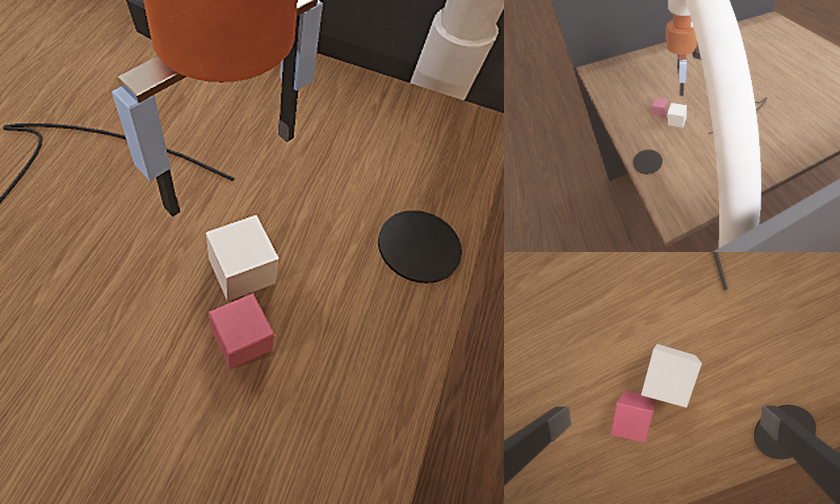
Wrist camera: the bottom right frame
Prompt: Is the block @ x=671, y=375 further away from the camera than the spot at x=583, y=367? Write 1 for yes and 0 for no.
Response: 0

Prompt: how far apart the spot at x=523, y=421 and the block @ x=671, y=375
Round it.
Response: 24 centimeters

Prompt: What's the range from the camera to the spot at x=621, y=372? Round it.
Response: 27 centimeters

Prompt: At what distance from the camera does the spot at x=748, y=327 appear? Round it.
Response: 25 centimeters

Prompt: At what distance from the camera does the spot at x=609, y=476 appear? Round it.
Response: 31 centimeters

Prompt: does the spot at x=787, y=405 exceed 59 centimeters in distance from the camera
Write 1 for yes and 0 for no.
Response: 0

